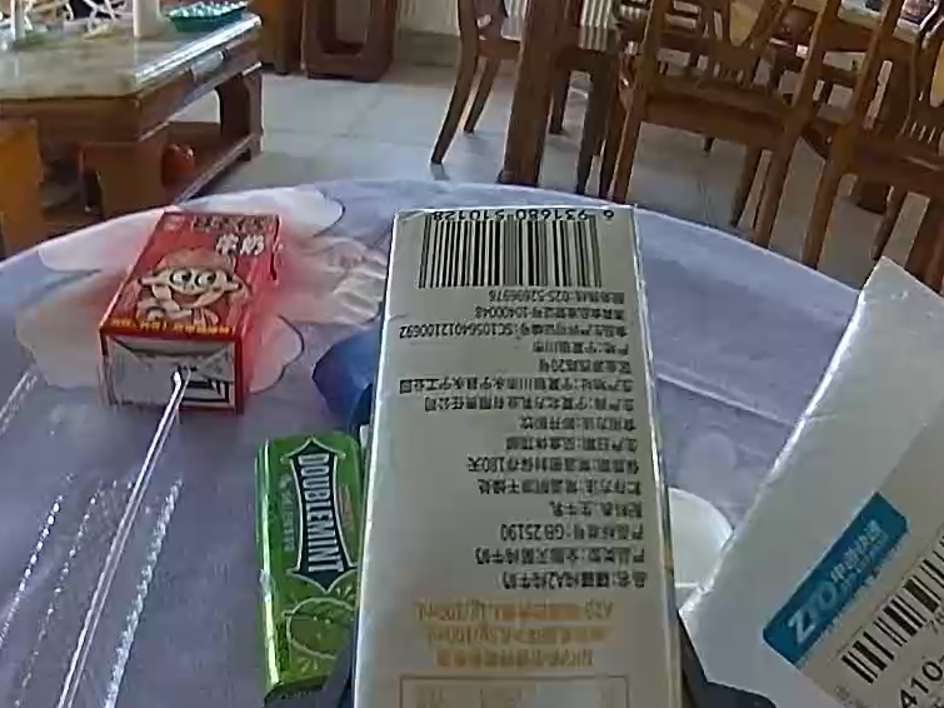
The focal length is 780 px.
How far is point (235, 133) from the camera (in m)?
2.178
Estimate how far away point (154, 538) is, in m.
0.198
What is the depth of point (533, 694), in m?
0.081
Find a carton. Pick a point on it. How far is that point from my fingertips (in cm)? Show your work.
Where the fingertips would meet: at (514, 647), depth ≈ 13.1 cm
Carton: at (517, 683), depth ≈ 8.1 cm
Ahead = object depth - fingertip depth = 8.1 - 13.1 = -5.0 cm
Right of the fingertips ≈ 0.0 cm
Down from the fingertips ≈ -0.9 cm
Total distance = √(ahead² + right² + down²) = √((-5.0)² + 0.0² + (-0.9)²) = 5.1 cm
